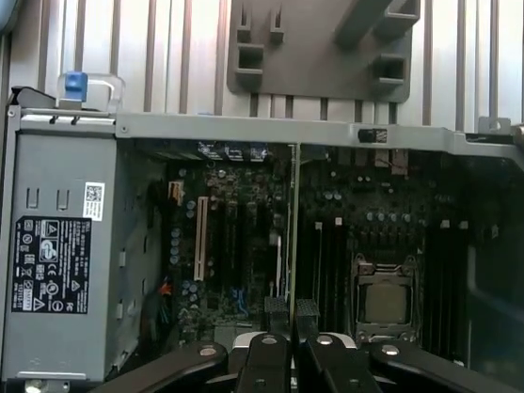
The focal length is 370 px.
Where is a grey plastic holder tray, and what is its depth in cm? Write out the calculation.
Position in the image: (326, 11)
Edge pixels: (232, 11), (414, 22)
Size in the image = sqrt((414 - 232)**2 + (22 - 11)**2) = 182 px
True size ~ 19.8 cm
Depth = focal length * true size / size in the image = 370 * 19.8 / 182 = 40.3 cm
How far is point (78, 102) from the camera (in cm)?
25.3
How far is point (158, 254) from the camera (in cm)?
37.9
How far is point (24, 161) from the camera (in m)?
0.247
